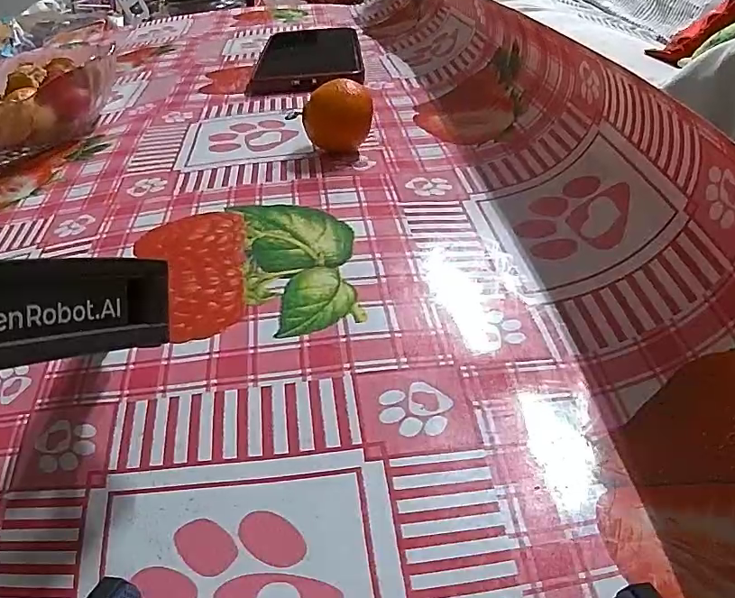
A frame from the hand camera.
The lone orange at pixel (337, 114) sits 9.7 inches from the camera.
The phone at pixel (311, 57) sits 15.0 inches from the camera.
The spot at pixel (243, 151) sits 10.8 inches from the camera.
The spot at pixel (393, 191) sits 9.3 inches from the camera.
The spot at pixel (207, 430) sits 5.4 inches from the camera.
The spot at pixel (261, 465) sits 5.1 inches from the camera.
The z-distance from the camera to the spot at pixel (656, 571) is 4.1 inches.
